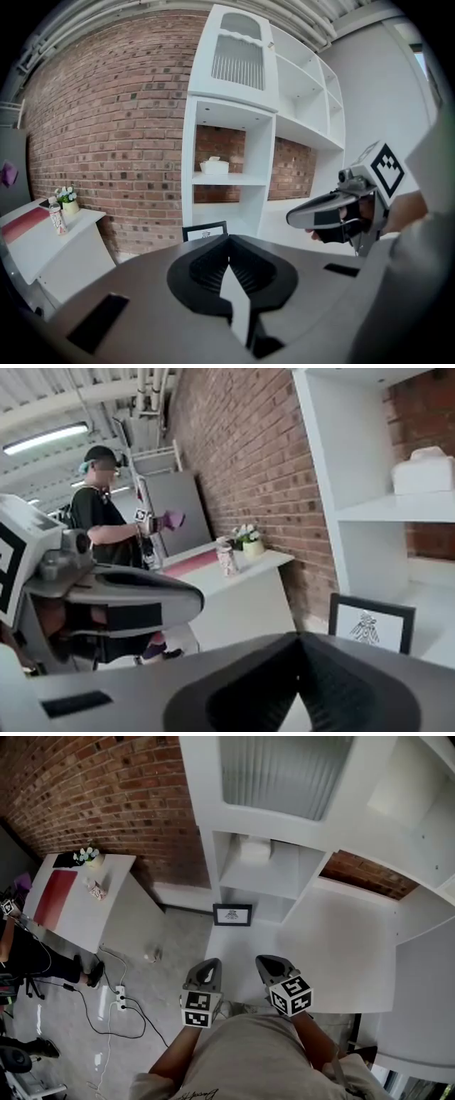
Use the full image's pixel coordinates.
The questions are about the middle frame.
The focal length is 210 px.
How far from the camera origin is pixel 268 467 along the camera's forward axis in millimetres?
978

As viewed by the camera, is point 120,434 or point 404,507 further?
point 120,434

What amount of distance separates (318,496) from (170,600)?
72.3 cm

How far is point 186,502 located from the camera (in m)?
2.247

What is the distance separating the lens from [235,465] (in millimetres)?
1341

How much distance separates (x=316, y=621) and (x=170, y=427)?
3.395 m

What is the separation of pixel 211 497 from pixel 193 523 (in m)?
0.356

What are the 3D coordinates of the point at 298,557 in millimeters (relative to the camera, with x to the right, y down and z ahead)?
(348, 40, 1020)

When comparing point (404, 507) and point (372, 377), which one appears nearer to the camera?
point (404, 507)

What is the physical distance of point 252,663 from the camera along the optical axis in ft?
0.262

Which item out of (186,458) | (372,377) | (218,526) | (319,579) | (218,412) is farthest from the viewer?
(186,458)

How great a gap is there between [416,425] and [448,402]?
95 millimetres

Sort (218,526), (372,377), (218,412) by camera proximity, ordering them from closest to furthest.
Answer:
1. (372,377)
2. (218,412)
3. (218,526)

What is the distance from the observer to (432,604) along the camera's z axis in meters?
0.294

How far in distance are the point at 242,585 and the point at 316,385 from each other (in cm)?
80.9

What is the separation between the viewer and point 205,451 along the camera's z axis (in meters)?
1.821

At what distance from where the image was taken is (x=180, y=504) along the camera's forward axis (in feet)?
7.314

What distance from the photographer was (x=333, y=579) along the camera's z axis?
0.822 m

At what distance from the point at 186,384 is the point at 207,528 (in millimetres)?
1521

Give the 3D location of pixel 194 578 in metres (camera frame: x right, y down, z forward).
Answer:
(-0.176, 0.148, 1.167)

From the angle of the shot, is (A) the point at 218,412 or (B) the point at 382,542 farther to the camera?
(A) the point at 218,412

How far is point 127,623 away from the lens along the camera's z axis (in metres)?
0.158

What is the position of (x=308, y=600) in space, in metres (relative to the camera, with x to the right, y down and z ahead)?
(0.421, 0.283, 1.080)
